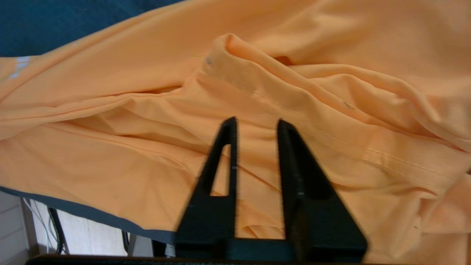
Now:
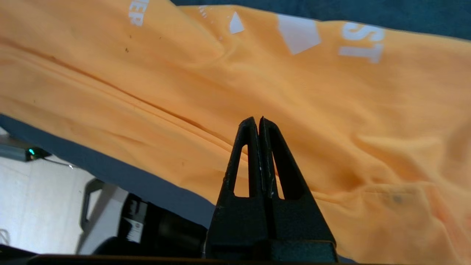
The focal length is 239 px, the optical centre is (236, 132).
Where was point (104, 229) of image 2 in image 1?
[139, 249]
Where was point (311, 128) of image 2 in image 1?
[192, 144]
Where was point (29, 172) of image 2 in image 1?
hidden
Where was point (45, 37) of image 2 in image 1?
out of view
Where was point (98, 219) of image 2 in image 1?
[133, 241]
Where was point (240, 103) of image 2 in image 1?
[135, 135]
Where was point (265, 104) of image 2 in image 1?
[151, 132]
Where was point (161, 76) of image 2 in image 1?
[75, 127]
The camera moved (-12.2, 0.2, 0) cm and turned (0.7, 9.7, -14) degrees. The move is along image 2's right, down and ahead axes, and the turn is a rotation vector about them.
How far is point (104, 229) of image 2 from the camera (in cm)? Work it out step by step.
Match in image 1: (139, 249)
Lens distortion: small
Corrected for the turn = (139, 249) rotated by (-0.7, -9.7, 14) degrees = (58, 230)
Parallax in x = 58 - 104 = -46 px
Pixels from centre = 58 - 236 = -178 px
Depth = (focal length * move right - pixels from centre * move ahead) / parallax = (239 * (-12.2) - (-178) * 0) / (-46) = (-2915.8 - 0) / (-46) = -2915.8 / (-46) = 63.4 cm
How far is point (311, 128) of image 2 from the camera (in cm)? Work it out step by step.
Match in image 1: (192, 144)
Lens distortion: small
Corrected for the turn = (192, 144) rotated by (-0.7, -9.7, 14) degrees = (147, 131)
Parallax in x = 147 - 311 = -164 px
Pixels from centre = 147 - 236 = -89 px
Depth = (focal length * move right - pixels from centre * move ahead) / parallax = (239 * (-12.2) - (-89) * 0) / (-164) = (-2915.8 - 0) / (-164) = -2915.8 / (-164) = 17.8 cm
